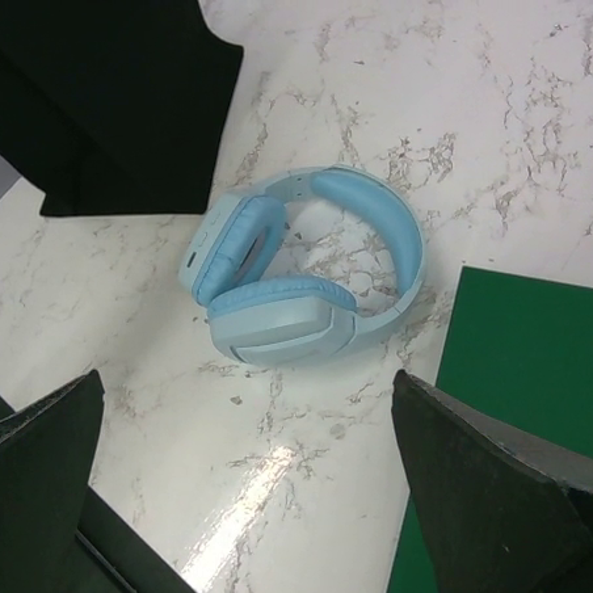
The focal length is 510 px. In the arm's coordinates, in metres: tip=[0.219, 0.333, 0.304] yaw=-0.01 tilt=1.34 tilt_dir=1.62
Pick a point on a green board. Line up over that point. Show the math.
Green board: at (564, 361)
Going straight down, the gripper lands at: (343, 504)
Gap right in the image ≈ 0.161 m
Gap up in the image ≈ 0.076 m
Image right, in the arm's axes = (cos(yaw), sin(yaw)) = (cos(-0.01), sin(-0.01)) = (1.000, -0.010)
Image up, in the arm's axes = (-sin(yaw), cos(yaw)) = (0.010, 1.000)
Move = gap right × image right + gap up × image up = 0.161 × (1.000, -0.010) + 0.076 × (0.010, 1.000) = (0.162, 0.074) m
Goal = tip + move = (0.219, 0.333) + (0.162, 0.074) = (0.381, 0.407) m
Distance to move = √(0.162² + 0.074²) = 0.178 m
Lined up to begin with (within 0.02 m)? 0.178 ≥ 0.02, so no
